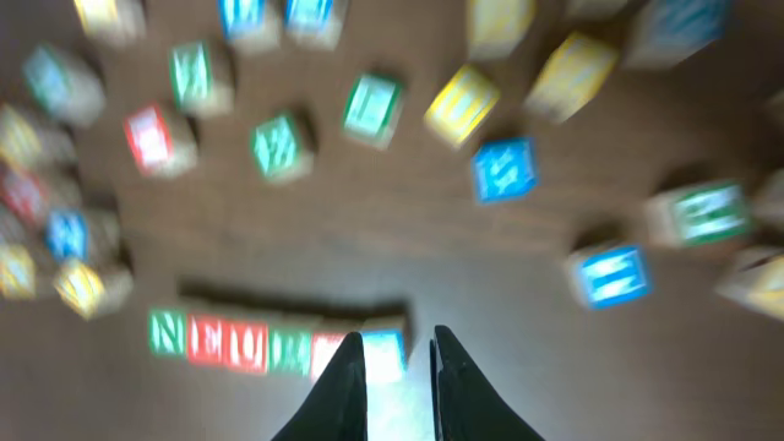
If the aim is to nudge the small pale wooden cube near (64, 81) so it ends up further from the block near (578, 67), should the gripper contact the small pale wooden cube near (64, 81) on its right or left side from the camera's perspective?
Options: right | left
right
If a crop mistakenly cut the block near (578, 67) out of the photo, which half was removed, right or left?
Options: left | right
right
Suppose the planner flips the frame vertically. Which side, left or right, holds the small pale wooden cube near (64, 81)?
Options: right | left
left
